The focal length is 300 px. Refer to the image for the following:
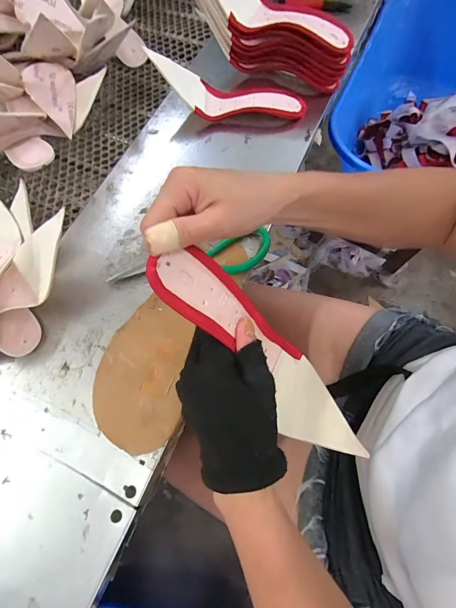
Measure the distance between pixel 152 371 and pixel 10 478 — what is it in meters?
0.166

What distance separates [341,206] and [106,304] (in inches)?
10.59

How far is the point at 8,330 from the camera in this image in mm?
327

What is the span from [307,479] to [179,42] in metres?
0.729

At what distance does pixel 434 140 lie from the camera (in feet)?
1.981

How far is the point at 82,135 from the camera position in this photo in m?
0.461

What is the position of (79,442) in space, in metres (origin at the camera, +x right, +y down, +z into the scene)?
(-0.150, 0.139, 0.308)

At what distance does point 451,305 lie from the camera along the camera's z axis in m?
1.076

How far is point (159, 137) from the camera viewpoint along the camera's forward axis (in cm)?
42.8

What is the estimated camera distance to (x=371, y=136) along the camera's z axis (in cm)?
69.2

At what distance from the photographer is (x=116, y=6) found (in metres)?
0.542

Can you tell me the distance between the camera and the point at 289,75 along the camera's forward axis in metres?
0.453

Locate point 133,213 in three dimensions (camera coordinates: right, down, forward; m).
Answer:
(-0.123, -0.118, 0.385)

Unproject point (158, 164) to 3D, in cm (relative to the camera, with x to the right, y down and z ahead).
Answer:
(-9.8, -19.5, 41.1)

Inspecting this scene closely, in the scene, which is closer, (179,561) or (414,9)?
(414,9)

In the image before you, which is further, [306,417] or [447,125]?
[447,125]

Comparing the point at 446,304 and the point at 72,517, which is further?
the point at 446,304

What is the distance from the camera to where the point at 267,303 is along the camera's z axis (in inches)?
18.83

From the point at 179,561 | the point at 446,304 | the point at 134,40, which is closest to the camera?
the point at 134,40

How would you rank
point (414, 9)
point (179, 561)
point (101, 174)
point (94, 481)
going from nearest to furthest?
point (94, 481) → point (101, 174) → point (414, 9) → point (179, 561)

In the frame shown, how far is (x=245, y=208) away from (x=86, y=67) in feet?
1.565

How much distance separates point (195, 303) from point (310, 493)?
1.056 feet

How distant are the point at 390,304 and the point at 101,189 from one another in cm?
104.9
